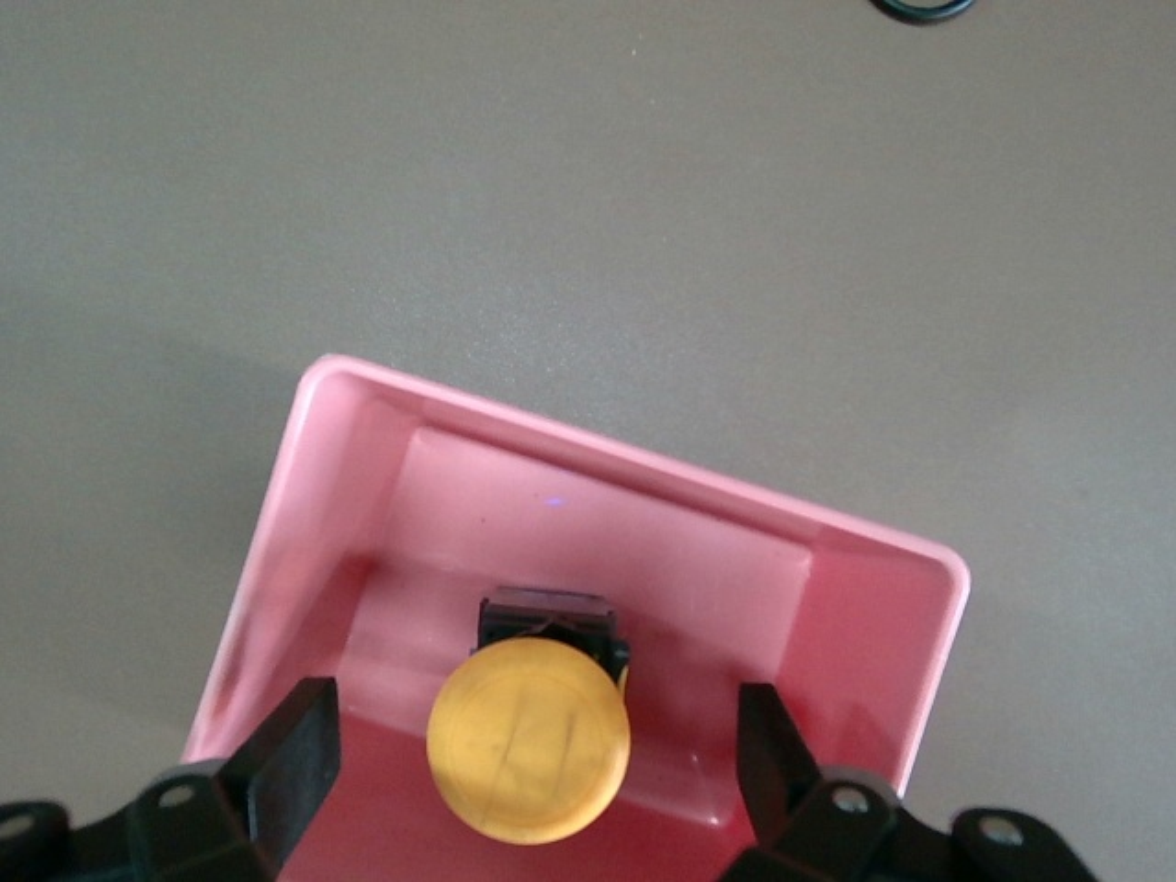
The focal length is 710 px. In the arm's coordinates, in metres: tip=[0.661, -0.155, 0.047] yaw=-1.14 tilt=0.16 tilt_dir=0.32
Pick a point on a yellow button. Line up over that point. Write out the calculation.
Yellow button: at (528, 724)
Spot straight below the gripper: (545, 702)
Offset right in the image ≈ -0.002 m
Offset up in the image ≈ 0.007 m, after correcting for the viewing angle (in raw pixels, the point is below the landing spot)
Image right, in the arm's axes = (cos(yaw), sin(yaw)) = (cos(-1.14), sin(-1.14)) = (0.418, -0.909)
Image up, in the arm's axes = (-sin(yaw), cos(yaw)) = (0.909, 0.418)
Move = offset right × image right + offset up × image up = -0.002 × (0.418, -0.909) + 0.007 × (0.909, 0.418) = (0.006, 0.005) m
New position = tip + move = (0.661, -0.155) + (0.006, 0.005) = (0.667, -0.150) m
Length of the move = √(0.006² + 0.005²) = 0.008 m
Already lined up (within 0.02 m)? 0.008 < 0.02, so yes
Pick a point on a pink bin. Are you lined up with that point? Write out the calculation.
Pink bin: at (418, 495)
Spot straight below the gripper: (545, 702)
Offset right in the image ≈ -0.040 m
Offset up in the image ≈ 0.047 m
Image right, in the arm's axes = (cos(yaw), sin(yaw)) = (cos(-1.14), sin(-1.14)) = (0.418, -0.909)
Image up, in the arm's axes = (-sin(yaw), cos(yaw)) = (0.909, 0.418)
Move = offset right × image right + offset up × image up = -0.040 × (0.418, -0.909) + 0.047 × (0.909, 0.418) = (0.026, 0.056) m
New position = tip + move = (0.661, -0.155) + (0.026, 0.056) = (0.687, -0.099) m
Length of the move = √(0.026² + 0.056²) = 0.062 m
Lined up (within 0.02 m)? 0.062 ≥ 0.02, so no
